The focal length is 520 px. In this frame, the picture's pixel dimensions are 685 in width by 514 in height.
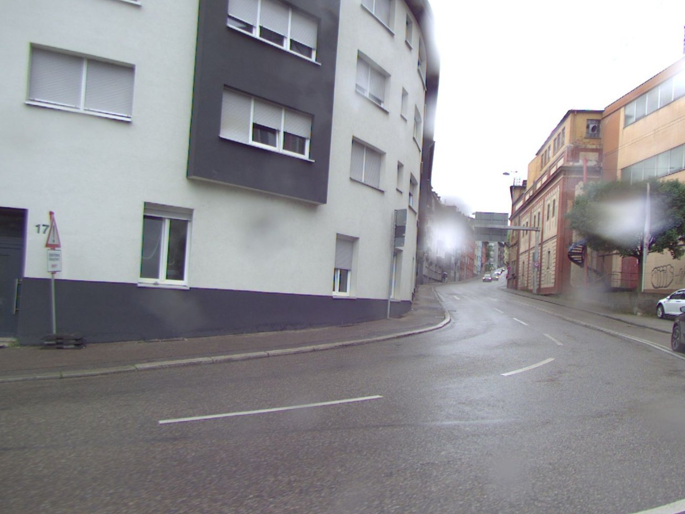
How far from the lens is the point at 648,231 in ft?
104

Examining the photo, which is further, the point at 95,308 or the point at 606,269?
the point at 606,269

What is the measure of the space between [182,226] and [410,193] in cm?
1246

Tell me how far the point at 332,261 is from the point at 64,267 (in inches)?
303

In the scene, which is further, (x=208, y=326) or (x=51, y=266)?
(x=208, y=326)

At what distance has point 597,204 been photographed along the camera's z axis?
30.6 meters

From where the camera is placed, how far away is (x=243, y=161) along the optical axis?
14281 millimetres

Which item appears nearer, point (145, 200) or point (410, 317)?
point (145, 200)

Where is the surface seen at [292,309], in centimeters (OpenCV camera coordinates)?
(-149, 153, 1557)

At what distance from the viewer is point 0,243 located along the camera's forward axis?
40.8ft

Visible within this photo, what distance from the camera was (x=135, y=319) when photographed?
42.8 ft

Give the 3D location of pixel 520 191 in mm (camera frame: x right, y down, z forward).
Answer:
(23680, -8324, 67740)

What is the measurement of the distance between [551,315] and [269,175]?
13.7m

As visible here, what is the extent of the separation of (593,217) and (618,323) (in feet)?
39.0

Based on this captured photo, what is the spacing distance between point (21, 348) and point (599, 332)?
15861 mm

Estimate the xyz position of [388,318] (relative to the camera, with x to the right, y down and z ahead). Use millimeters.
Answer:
(1631, 2089, 18030)

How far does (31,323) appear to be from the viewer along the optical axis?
12.2 meters

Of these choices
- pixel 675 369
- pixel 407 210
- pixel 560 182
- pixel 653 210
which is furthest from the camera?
pixel 560 182

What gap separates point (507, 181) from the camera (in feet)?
249

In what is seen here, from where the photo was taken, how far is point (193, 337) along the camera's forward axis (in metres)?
13.0

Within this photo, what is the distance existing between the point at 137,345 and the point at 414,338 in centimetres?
685

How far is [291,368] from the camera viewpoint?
1543 centimetres

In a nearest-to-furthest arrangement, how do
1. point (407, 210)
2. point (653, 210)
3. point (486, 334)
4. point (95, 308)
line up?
point (95, 308), point (486, 334), point (407, 210), point (653, 210)
